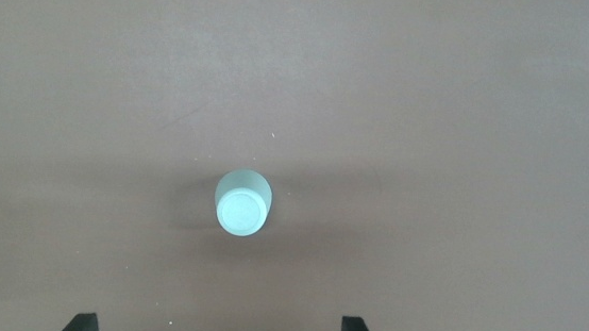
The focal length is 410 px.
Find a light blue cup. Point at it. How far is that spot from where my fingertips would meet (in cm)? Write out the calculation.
Where the fingertips would meet: pixel (224, 326), depth ≈ 16.4 cm
Light blue cup: pixel (242, 191), depth ≈ 46.2 cm
Ahead = object depth - fingertip depth = 46.2 - 16.4 = 29.8 cm
Right of the fingertips ≈ 0.1 cm
Down from the fingertips ≈ -4.3 cm
Total distance = √(ahead² + right² + down²) = √(29.8² + 0.1² + (-4.3)²) = 30.1 cm
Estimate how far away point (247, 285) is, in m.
0.568
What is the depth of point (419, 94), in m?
0.525
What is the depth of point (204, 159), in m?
0.540
